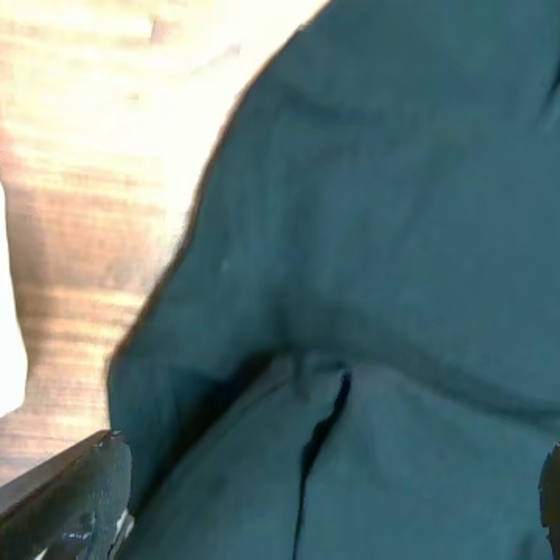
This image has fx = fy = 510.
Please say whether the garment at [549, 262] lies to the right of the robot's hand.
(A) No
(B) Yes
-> B
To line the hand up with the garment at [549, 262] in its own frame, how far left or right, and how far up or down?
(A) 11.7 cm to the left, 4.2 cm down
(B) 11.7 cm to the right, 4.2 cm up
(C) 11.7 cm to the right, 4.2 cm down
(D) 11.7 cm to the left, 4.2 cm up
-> C
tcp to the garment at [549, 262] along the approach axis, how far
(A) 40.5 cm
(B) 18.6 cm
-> B
